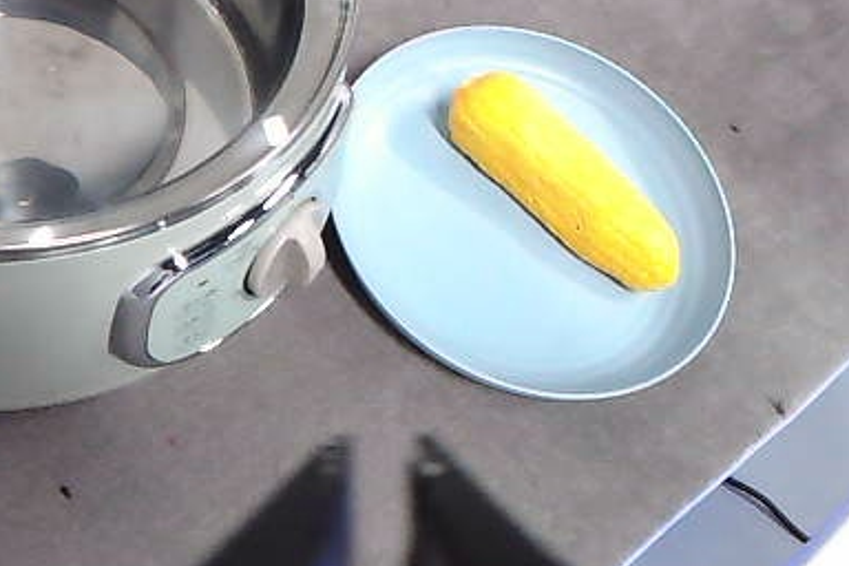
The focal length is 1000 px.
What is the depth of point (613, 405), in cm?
44.8
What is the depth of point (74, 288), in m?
0.282
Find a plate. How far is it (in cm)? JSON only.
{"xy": [476, 281], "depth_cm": 45.5}
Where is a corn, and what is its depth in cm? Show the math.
Location: (505, 122)
Endpoints: (462, 85), (669, 284)
Size in the image = √((669 − 462)² + (284 − 85)²) = 287 px
Real size ≈ 13.4 cm
Depth = focal length × real size / size in the image = 1000 × 13.4 / 287 = 46.7 cm
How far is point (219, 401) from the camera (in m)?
0.407
